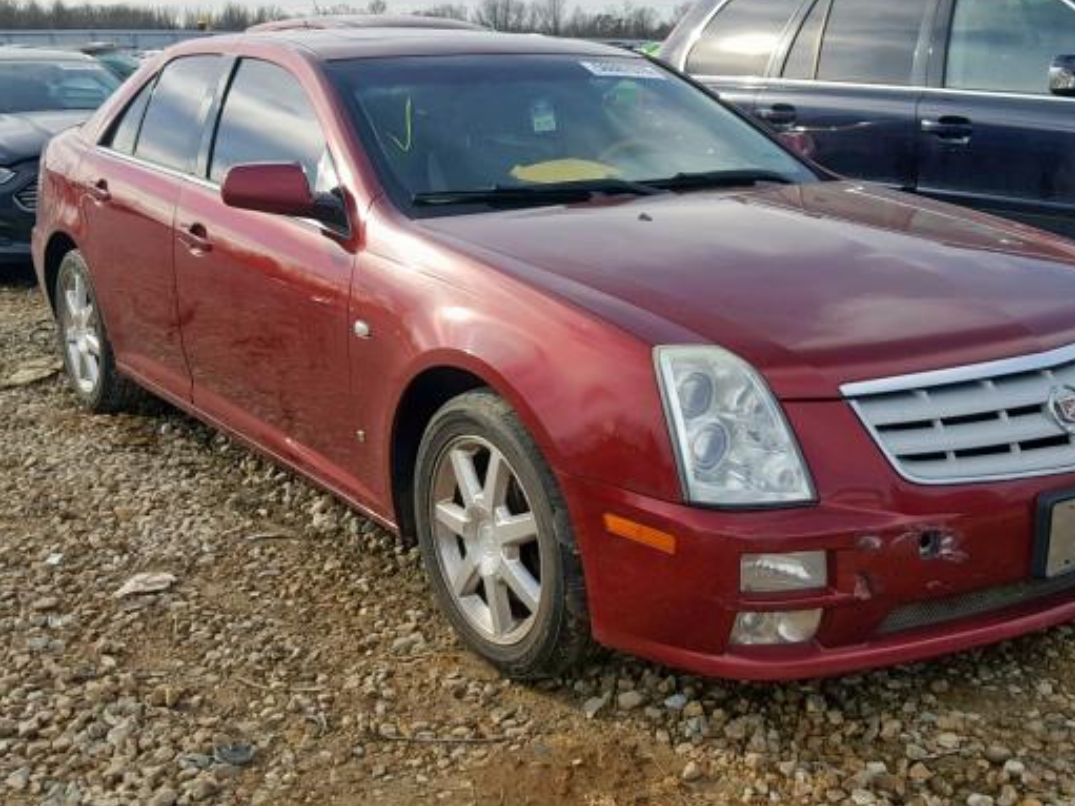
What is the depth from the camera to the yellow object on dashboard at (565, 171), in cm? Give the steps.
Edges: (510, 175), (616, 167)
Actual size across the line of sight ~ 31.4 cm
Apparent size = sqrt((616 - 510)**2 + (175 - 167)**2) = 106 px
Focal length ~ 1310 px
Distance = focal length * actual size / apparent size = 1310 * 31.4 / 106 = 388.1 cm
